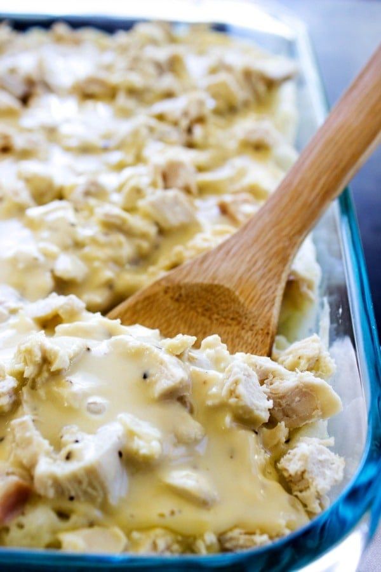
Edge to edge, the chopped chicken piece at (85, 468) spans 0.023 m.
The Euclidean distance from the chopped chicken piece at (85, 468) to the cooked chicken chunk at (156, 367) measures 0.048 m.
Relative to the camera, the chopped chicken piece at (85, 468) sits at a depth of 0.269 m.
